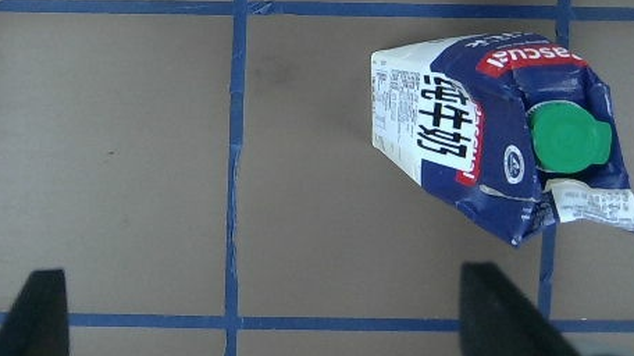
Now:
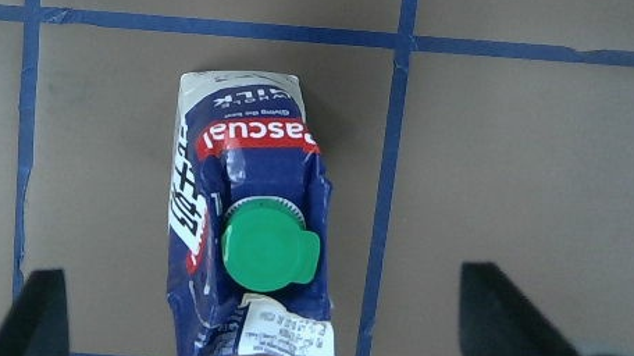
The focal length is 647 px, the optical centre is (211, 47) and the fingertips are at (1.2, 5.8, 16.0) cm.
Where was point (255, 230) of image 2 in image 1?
[558, 124]
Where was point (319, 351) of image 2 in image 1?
[626, 213]
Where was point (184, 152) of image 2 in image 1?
[434, 95]
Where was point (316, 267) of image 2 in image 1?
[610, 149]
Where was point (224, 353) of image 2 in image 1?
[547, 224]
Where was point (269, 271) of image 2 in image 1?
[574, 156]
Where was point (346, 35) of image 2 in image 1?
[513, 10]
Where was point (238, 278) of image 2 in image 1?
[549, 164]
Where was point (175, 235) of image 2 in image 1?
[434, 164]
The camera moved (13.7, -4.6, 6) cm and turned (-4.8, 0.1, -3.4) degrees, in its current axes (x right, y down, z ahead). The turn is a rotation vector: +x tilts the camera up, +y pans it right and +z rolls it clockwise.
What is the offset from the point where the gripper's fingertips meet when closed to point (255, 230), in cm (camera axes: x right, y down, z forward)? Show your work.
Same point in image 1: (558, 124)
Lens distortion: small
Without the rotation = (558, 124) rotated by (4.8, -0.1, 3.4) degrees = (550, 90)
Parallax in x = 550 - 255 = 295 px
Pixels from centre = 550 - 211 = 339 px
Depth = (focal length * move right - pixels from centre * move ahead) / parallax = (647 * 13.7 - 339 * 6) / 295 = (8863.9 - 2034) / 295 = 6829.9 / 295 = 23.2 cm
Right of the camera = (x - centre x) * depth / focal length = (255 - 211) * 23.2 / 647 = 1.6 cm
Down from the camera = (y - centre y) * depth / focal length = (230 - 47) * 23.2 / 647 = 6.6 cm
From the fingertips = (right, down, depth) - fingertips = (1.6, 6.6, 23.2) - (1.2, 5.8, 16.0) = (0.4, 0.8, 7.2) cm
Would the fingertips close on that exact spot? no
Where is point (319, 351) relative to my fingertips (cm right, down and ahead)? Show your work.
Same point in image 1: (626, 213)
Lens distortion: small
Without the rotation = (626, 213) rotated by (4.8, -0.1, 3.4) degrees = (608, 180)
Parallax in x = 608 - 319 = 289 px
Pixels from centre = 608 - 211 = 397 px
Depth = (focal length * move right - pixels from centre * move ahead) / parallax = (647 * 13.7 - 397 * 6) / 289 = (8863.9 - 2382) / 289 = 6481.9 / 289 = 22.4 cm
Right of the camera = (x - centre x) * depth / focal length = (319 - 211) * 22.4 / 647 = 3.7 cm
Down from the camera = (y - centre y) * depth / focal length = (351 - 47) * 22.4 / 647 = 10.5 cm
From the fingertips = (right, down, depth) - fingertips = (3.7, 10.5, 22.4) - (1.2, 5.8, 16.0) = (2.5, 4.7, 6.4) cm
Would the fingertips close on that exact spot? no
